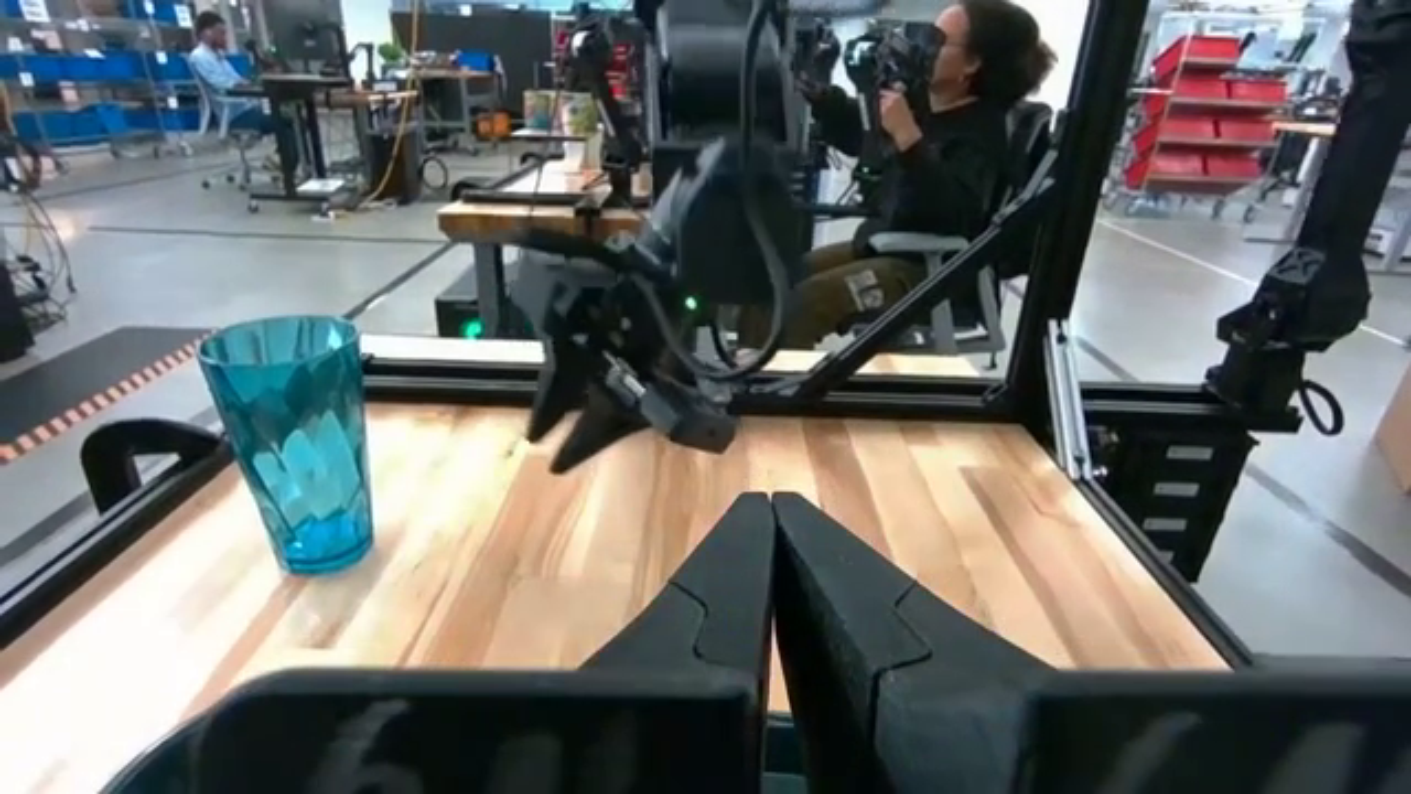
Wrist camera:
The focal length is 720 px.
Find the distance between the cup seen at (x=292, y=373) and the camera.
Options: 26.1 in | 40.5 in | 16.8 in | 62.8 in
16.8 in
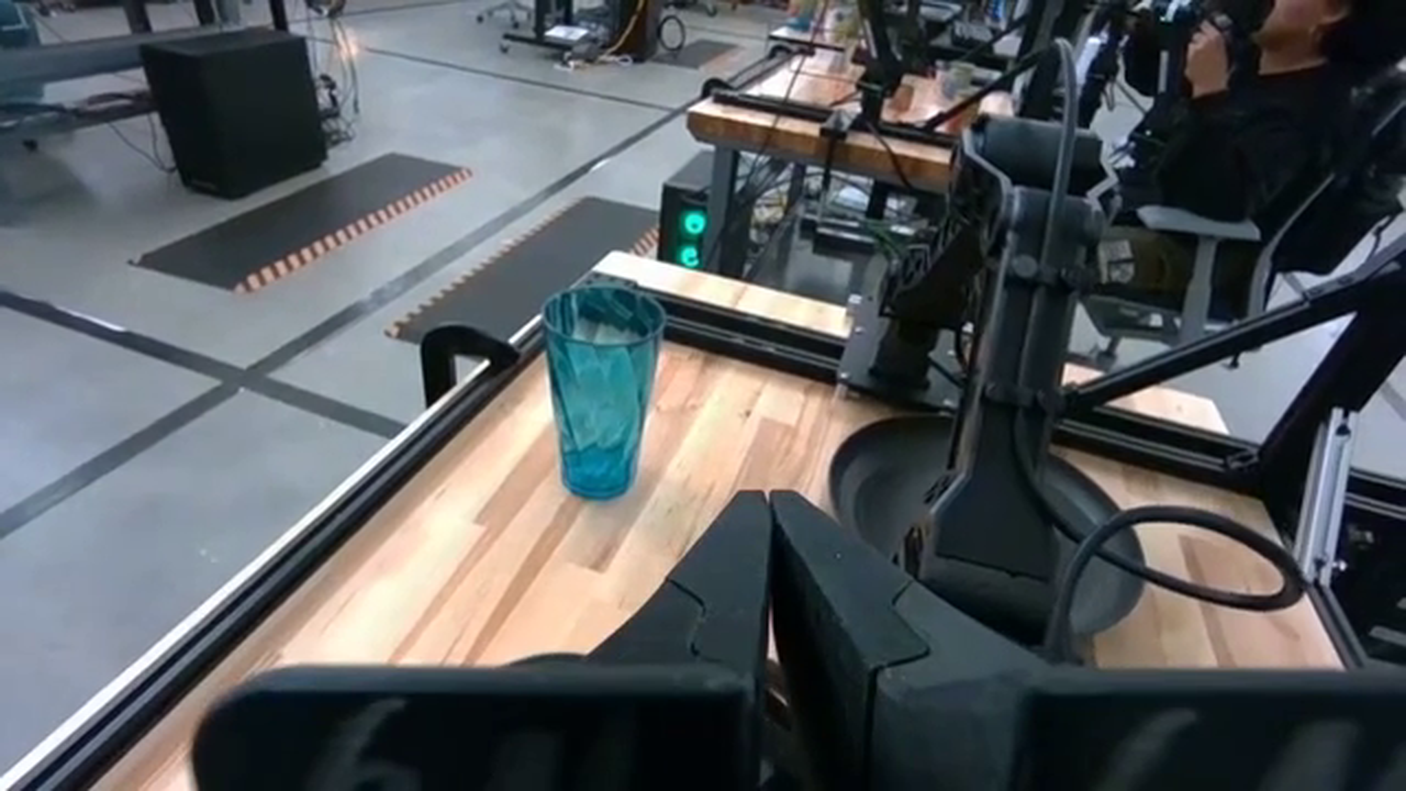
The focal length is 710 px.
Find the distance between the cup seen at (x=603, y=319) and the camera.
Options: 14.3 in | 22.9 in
22.9 in
